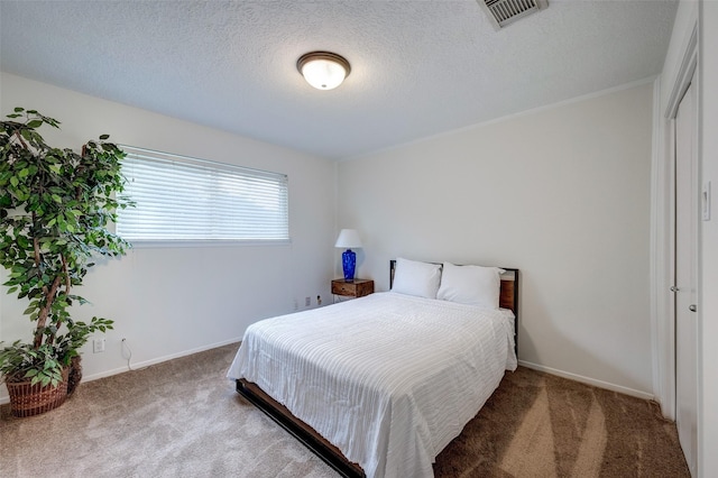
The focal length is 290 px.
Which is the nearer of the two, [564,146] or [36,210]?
[36,210]

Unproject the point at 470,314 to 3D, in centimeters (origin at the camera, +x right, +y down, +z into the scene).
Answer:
(97, 66, 249)

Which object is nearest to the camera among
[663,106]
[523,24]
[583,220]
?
[523,24]

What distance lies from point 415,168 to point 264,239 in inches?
85.3

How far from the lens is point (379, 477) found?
4.27 ft

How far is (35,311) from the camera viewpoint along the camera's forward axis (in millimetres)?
2170

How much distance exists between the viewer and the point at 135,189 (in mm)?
2783

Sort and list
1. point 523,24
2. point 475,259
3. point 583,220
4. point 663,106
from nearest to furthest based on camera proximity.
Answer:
1. point 523,24
2. point 663,106
3. point 583,220
4. point 475,259

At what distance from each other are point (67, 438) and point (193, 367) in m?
1.01

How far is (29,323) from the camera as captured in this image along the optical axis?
2.27m

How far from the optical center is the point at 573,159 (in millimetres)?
2541

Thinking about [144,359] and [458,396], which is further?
[144,359]

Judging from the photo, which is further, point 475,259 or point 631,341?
point 475,259

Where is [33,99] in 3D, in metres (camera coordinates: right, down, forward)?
(-2.57, -1.10, 2.26)

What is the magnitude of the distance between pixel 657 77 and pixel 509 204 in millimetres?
1349

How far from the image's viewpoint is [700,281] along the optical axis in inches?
41.2

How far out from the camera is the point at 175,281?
3012mm

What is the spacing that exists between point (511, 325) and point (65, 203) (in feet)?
12.0

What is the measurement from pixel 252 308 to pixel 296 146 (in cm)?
220

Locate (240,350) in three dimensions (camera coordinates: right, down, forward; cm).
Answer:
(-93, 88, 226)

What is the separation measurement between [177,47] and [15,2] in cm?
72

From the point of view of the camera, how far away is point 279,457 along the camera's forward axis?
165 cm

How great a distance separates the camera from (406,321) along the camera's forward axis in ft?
7.77
